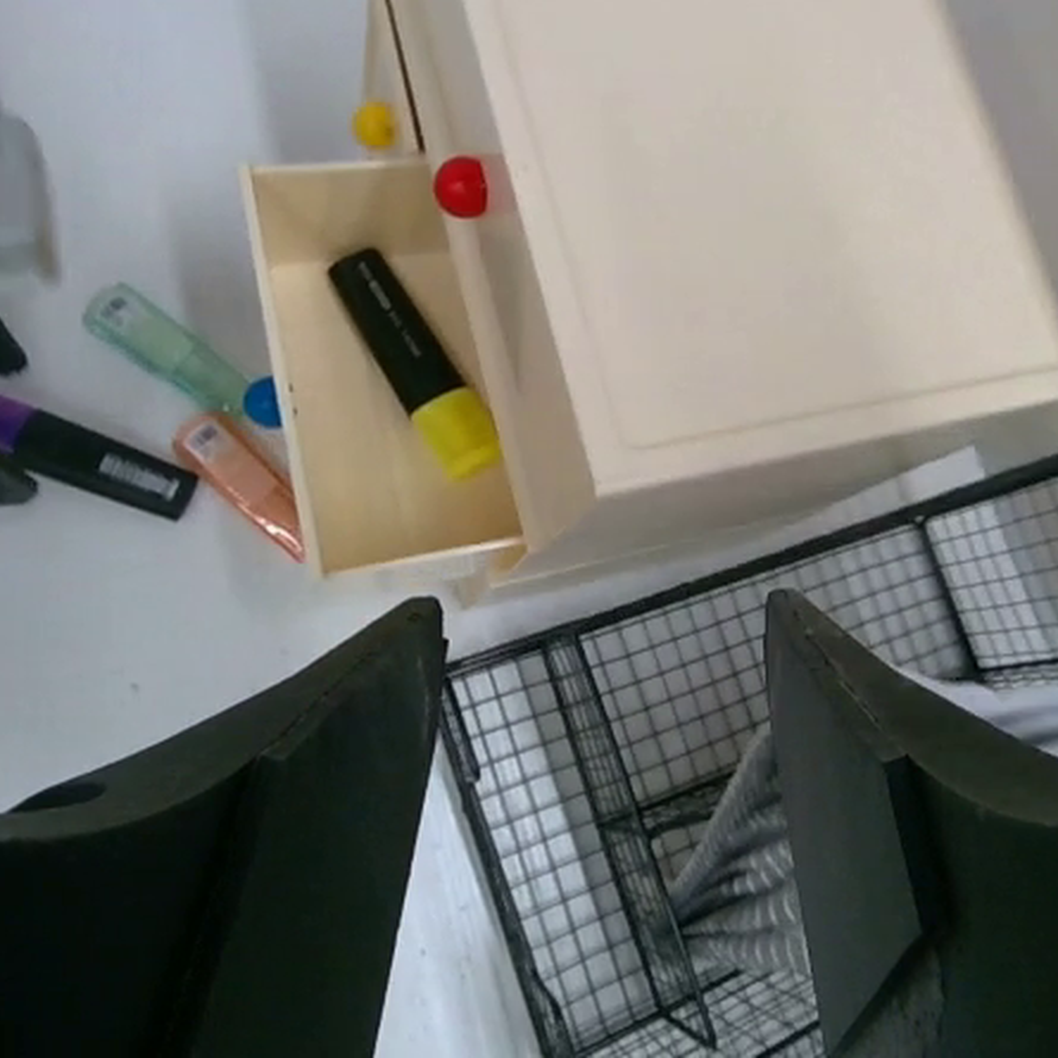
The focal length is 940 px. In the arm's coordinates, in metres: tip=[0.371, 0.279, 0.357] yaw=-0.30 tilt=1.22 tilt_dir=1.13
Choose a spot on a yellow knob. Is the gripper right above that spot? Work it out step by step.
Yellow knob: pixel (372, 120)
Where the gripper would land: (389, 743)
Offset right in the image ≈ -0.037 m
Offset up in the image ≈ 0.232 m
Image right, in the arm's axes = (cos(yaw), sin(yaw)) = (cos(-0.30), sin(-0.30)) = (0.955, -0.296)
Image up, in the arm's axes = (-sin(yaw), cos(yaw)) = (0.296, 0.955)
Move = offset right × image right + offset up × image up = -0.037 × (0.955, -0.296) + 0.232 × (0.296, 0.955) = (0.033, 0.233) m
Goal = tip + move = (0.371, 0.279) + (0.033, 0.233) = (0.404, 0.512) m
Length of the move = √(0.033² + 0.233²) = 0.235 m
Lined up (within 0.02 m)? 0.235 ≥ 0.02, so no
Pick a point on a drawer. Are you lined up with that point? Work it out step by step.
Drawer: pixel (381, 509)
Where the gripper would land: (389, 743)
Offset right in the image ≈ -0.018 m
Offset up in the image ≈ 0.083 m
Image right, in the arm's axes = (cos(yaw), sin(yaw)) = (cos(-0.30), sin(-0.30)) = (0.955, -0.296)
Image up, in the arm's axes = (-sin(yaw), cos(yaw)) = (0.296, 0.955)
Move = offset right × image right + offset up × image up = -0.018 × (0.955, -0.296) + 0.083 × (0.296, 0.955) = (0.007, 0.085) m
Goal = tip + move = (0.371, 0.279) + (0.007, 0.085) = (0.378, 0.364) m
Length of the move = √(0.007² + 0.085²) = 0.085 m
Lined up (within 0.02 m)? 0.085 ≥ 0.02, so no
